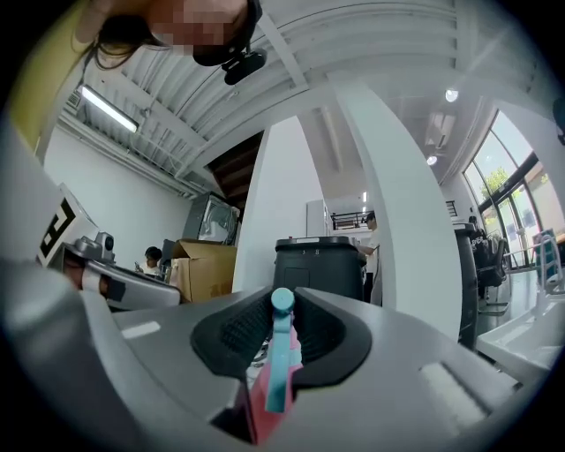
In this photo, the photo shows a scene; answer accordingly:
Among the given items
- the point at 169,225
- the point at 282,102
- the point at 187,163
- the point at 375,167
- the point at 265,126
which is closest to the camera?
the point at 375,167

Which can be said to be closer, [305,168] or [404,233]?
[404,233]

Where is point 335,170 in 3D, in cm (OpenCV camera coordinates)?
(235.2, -240.1, 558.0)

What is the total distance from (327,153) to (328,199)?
2208mm

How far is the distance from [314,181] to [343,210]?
400.2cm

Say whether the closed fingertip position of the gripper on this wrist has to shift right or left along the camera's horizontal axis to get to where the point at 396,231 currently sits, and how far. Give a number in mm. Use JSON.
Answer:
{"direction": "right", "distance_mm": 322}

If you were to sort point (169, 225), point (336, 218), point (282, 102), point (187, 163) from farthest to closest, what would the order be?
point (336, 218) → point (169, 225) → point (187, 163) → point (282, 102)

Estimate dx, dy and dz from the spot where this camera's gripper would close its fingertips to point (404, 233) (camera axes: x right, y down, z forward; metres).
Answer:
(0.340, -0.026, 0.186)

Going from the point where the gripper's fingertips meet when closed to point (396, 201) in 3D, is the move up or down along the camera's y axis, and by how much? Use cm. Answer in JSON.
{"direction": "up", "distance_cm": 11.9}

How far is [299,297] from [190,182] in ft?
10.055

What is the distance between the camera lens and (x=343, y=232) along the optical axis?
488.0 centimetres

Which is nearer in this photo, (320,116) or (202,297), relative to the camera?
(202,297)

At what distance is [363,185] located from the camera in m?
5.393

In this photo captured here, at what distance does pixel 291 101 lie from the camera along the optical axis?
1028mm

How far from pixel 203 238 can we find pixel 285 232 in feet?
3.106

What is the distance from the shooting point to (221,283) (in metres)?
0.864

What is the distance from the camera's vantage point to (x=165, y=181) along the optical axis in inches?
83.46

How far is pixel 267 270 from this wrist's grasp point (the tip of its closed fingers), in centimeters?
94.5

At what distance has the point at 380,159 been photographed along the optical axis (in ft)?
1.279

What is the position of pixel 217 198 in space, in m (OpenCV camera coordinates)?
(-0.860, -0.332, 1.608)

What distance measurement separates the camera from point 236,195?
2310 mm

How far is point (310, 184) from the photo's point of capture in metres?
2.359

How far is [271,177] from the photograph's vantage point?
3.915ft

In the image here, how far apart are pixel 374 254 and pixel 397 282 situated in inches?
29.00

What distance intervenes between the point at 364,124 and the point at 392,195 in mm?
395

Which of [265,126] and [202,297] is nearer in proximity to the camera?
[202,297]

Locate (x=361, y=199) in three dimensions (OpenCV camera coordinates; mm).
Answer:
(3649, -1164, 5706)
